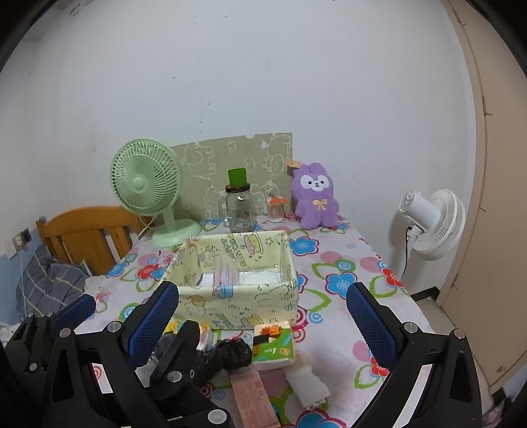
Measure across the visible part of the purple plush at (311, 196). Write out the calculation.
Real span ≈ 11.6 cm
Endpoints: (296, 199), (333, 193)
Span in the image = √((333 − 296)² + (199 − 193)²) = 37 px
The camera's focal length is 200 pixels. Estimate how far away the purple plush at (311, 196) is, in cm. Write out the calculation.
Depth = focal length × real span ÷ span in the image = 200 × 11.6 ÷ 37 = 62.7 cm
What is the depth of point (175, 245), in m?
0.561
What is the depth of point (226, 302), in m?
0.254
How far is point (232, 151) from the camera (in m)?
0.635
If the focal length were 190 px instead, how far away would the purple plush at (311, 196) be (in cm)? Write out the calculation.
Depth = focal length × real span ÷ span in the image = 190 × 11.6 ÷ 37 = 59.6 cm
